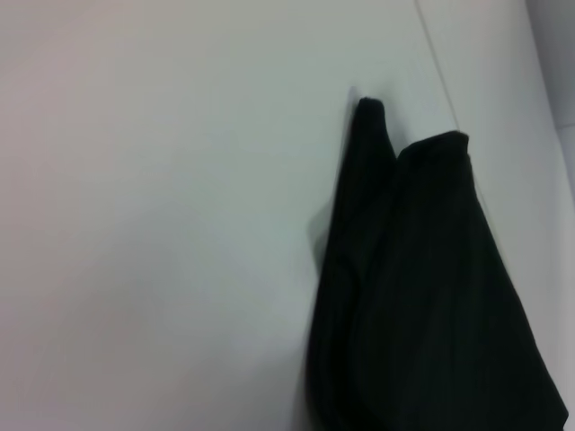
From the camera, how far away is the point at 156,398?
0.454 feet

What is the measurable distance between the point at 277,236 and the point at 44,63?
0.096 meters

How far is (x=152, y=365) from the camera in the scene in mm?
139

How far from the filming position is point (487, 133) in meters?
0.515

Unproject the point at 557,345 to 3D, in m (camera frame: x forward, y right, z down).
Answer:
(0.670, 0.335, 0.154)

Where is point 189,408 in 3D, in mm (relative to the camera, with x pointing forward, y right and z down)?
(147, -25, 51)

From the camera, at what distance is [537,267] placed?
0.636m

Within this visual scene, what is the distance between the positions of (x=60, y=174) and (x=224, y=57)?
0.250ft

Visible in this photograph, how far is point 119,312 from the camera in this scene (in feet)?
0.435

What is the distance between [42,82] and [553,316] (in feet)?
2.272

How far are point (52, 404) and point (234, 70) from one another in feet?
0.380

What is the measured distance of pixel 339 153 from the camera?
0.802ft

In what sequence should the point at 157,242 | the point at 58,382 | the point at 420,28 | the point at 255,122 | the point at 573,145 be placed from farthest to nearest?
the point at 573,145 → the point at 420,28 → the point at 255,122 → the point at 157,242 → the point at 58,382

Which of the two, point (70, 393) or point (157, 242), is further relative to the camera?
point (157, 242)

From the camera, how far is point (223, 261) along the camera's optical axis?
0.166m

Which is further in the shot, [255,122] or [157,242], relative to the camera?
[255,122]

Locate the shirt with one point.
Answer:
[431, 297]

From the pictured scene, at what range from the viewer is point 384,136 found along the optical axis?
28.7 centimetres
